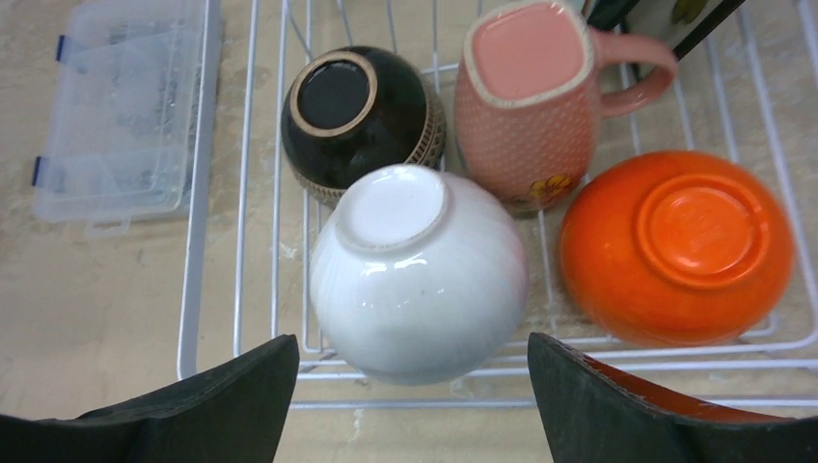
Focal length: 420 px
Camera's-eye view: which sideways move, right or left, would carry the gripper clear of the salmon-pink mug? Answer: left
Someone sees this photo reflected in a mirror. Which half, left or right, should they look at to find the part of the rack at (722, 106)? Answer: left
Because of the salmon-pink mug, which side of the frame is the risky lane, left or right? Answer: right
